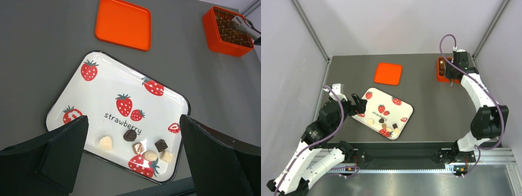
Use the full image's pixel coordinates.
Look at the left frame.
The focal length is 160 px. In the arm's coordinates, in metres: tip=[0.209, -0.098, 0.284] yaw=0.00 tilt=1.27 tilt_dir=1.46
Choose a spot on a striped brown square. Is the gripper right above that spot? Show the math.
Striped brown square: pixel (138, 147)
Where the gripper would land: (98, 144)
Offset right in the image ≈ 0.102 m
Offset up in the image ≈ -0.004 m
Image right, in the arm's axes = (cos(yaw), sin(yaw)) = (cos(0.00), sin(0.00)) = (1.000, 0.000)
Image up, in the arm's axes = (-sin(yaw), cos(yaw)) = (0.000, 1.000)
Move = offset right × image right + offset up × image up = 0.102 × (1.000, 0.000) + (-0.004) × (0.000, 1.000) = (0.102, -0.004) m
Goal = tip + move = (0.209, -0.098) + (0.102, -0.004) = (0.311, -0.102) m
Length of the move = √(0.102² + (-0.004)²) = 0.102 m
Lined up (within 0.02 m)? 0.102 ≥ 0.02, so no
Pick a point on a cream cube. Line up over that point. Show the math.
Cream cube: pixel (166, 156)
Where the gripper would land: (98, 144)
Offset right in the image ≈ 0.179 m
Offset up in the image ≈ -0.024 m
Image right, in the arm's axes = (cos(yaw), sin(yaw)) = (cos(0.00), sin(0.00)) = (1.000, 0.000)
Image up, in the arm's axes = (-sin(yaw), cos(yaw)) = (0.000, 1.000)
Move = offset right × image right + offset up × image up = 0.179 × (1.000, 0.000) + (-0.024) × (0.000, 1.000) = (0.179, -0.024) m
Goal = tip + move = (0.209, -0.098) + (0.179, -0.024) = (0.388, -0.122) m
Length of the move = √(0.179² + (-0.024)²) = 0.181 m
Already lined up (within 0.02 m)? 0.181 ≥ 0.02, so no
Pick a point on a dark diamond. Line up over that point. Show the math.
Dark diamond: pixel (161, 144)
Where the gripper would land: (98, 144)
Offset right in the image ≈ 0.164 m
Offset up in the image ≈ 0.005 m
Image right, in the arm's axes = (cos(yaw), sin(yaw)) = (cos(0.00), sin(0.00)) = (1.000, 0.000)
Image up, in the arm's axes = (-sin(yaw), cos(yaw)) = (0.000, 1.000)
Move = offset right × image right + offset up × image up = 0.164 × (1.000, 0.000) + 0.005 × (0.000, 1.000) = (0.164, 0.005) m
Goal = tip + move = (0.209, -0.098) + (0.164, 0.005) = (0.373, -0.093) m
Length of the move = √(0.164² + 0.005²) = 0.164 m
Already lined up (within 0.02 m)? 0.164 ≥ 0.02, so no
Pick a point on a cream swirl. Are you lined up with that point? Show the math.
Cream swirl: pixel (149, 155)
Where the gripper would land: (98, 144)
Offset right in the image ≈ 0.132 m
Offset up in the image ≈ -0.022 m
Image right, in the arm's axes = (cos(yaw), sin(yaw)) = (cos(0.00), sin(0.00)) = (1.000, 0.000)
Image up, in the arm's axes = (-sin(yaw), cos(yaw)) = (0.000, 1.000)
Move = offset right × image right + offset up × image up = 0.132 × (1.000, 0.000) + (-0.022) × (0.000, 1.000) = (0.132, -0.022) m
Goal = tip + move = (0.209, -0.098) + (0.132, -0.022) = (0.341, -0.120) m
Length of the move = √(0.132² + (-0.022)²) = 0.134 m
Lined up (within 0.02 m)? 0.134 ≥ 0.02, so no
